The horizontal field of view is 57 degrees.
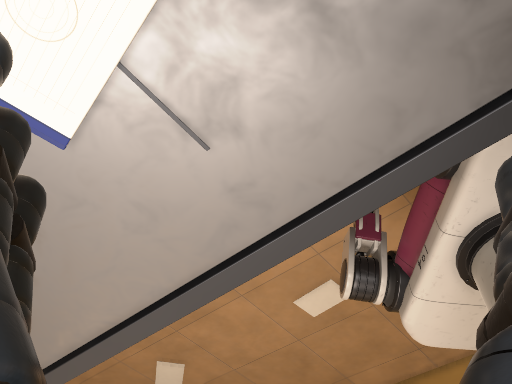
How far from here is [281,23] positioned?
0.400 metres

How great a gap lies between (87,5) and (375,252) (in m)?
0.785

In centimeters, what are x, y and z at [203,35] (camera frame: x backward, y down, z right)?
(-40.9, -13.5, -4.5)

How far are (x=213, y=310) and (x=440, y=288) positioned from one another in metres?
1.083

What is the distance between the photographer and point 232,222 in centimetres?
53.9

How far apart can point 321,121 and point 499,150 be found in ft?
1.132

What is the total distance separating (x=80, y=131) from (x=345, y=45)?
268 mm

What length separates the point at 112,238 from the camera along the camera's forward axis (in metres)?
0.560

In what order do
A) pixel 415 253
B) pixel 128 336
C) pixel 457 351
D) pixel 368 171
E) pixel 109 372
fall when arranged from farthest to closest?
pixel 109 372, pixel 457 351, pixel 415 253, pixel 128 336, pixel 368 171

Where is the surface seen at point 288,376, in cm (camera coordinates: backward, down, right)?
(-202.2, 78.9, 13.9)

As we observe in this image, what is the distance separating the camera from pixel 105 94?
0.446 meters

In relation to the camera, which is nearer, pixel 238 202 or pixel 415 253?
pixel 238 202

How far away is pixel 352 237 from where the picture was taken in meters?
0.967

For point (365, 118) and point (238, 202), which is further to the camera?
point (238, 202)

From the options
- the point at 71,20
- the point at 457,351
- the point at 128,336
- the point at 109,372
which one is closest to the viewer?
the point at 71,20

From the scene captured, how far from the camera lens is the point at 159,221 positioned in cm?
54.1

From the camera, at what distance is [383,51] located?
41.3 cm

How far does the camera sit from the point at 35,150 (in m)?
0.487

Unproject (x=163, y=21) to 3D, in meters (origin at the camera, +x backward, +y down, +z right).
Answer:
(-0.402, -0.145, -0.079)

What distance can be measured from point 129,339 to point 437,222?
1.697 feet

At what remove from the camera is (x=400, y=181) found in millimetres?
485

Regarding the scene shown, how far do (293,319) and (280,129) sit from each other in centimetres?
143.4

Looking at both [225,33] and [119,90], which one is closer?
[225,33]
